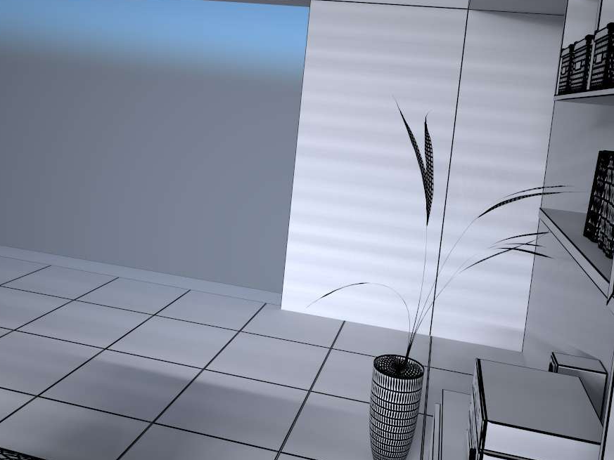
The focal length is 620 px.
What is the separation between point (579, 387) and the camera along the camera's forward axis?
2.03m

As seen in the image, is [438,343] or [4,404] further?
[438,343]

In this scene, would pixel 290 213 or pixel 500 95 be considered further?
pixel 290 213

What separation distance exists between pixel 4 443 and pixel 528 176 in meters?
3.25

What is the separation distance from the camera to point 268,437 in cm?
296

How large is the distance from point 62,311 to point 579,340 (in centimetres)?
310

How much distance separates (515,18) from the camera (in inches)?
152

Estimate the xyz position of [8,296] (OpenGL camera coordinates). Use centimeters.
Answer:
(-203, -45, -430)

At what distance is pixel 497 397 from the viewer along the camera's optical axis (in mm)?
1902

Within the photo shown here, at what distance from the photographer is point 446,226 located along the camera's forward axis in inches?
166

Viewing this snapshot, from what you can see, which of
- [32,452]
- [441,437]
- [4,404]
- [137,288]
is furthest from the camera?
[137,288]

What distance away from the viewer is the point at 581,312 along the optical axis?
2.76 meters

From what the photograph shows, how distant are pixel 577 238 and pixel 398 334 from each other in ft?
8.68

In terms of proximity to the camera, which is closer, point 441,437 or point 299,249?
point 441,437

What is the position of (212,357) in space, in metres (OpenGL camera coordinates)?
(-0.55, -0.73, -3.71)

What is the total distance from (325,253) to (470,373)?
125 centimetres

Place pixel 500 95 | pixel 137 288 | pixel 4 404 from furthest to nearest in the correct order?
pixel 137 288
pixel 500 95
pixel 4 404

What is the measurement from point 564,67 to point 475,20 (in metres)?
2.03

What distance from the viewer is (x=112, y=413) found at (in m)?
3.01

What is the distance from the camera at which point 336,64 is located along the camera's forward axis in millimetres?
4175

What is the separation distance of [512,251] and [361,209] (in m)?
1.03

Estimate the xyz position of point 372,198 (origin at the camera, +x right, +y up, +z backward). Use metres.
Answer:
(0.45, 0.22, -4.30)

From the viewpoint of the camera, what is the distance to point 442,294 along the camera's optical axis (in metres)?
4.32
